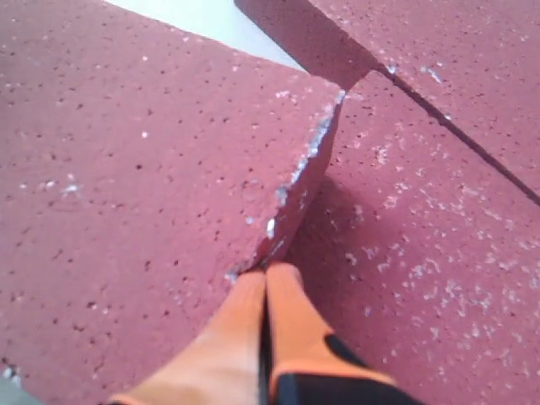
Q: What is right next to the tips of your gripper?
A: A red brick's corner
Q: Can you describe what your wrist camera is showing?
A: I see several reddish, pitted bricks close up, with the orange tips of my gripper at the edge of one of them.
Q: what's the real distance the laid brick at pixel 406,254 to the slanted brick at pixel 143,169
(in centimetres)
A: 11.7 cm
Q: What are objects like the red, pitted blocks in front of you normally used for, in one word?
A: Building
